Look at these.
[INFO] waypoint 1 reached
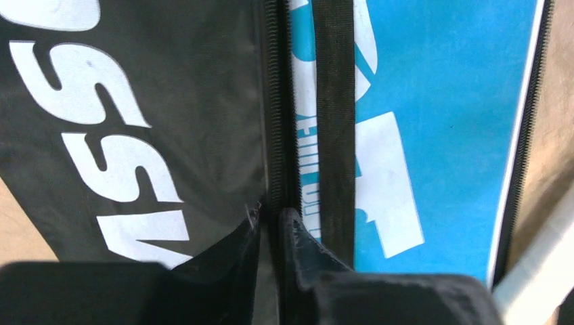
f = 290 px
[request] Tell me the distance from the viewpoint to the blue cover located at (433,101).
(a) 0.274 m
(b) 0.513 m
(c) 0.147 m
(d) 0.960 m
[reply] c
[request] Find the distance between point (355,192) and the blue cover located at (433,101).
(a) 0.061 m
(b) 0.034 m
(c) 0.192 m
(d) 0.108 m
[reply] a
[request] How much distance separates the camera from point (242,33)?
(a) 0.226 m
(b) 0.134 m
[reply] b
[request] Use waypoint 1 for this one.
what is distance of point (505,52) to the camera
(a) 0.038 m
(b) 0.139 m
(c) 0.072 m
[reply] b
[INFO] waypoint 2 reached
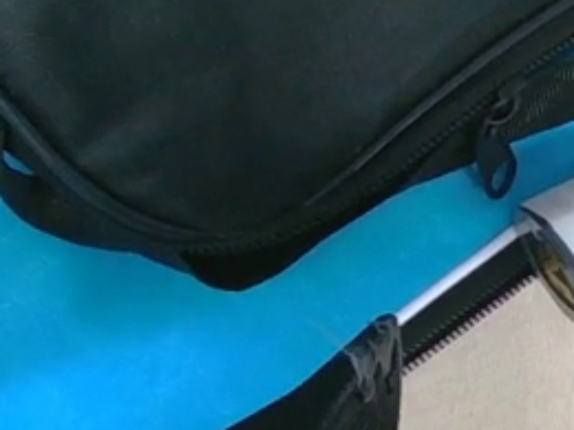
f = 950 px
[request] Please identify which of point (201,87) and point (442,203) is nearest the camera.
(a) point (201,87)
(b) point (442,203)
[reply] a
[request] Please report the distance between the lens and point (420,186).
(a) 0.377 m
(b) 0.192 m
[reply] b
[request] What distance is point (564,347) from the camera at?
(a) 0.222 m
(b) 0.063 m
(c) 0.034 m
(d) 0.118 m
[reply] a
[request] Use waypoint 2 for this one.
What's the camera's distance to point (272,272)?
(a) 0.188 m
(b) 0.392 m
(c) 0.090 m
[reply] a
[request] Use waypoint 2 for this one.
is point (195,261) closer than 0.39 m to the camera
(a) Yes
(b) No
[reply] a
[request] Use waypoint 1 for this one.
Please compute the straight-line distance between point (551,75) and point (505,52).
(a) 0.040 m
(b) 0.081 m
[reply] a
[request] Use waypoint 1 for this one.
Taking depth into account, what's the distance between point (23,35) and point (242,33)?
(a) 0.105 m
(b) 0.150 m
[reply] a
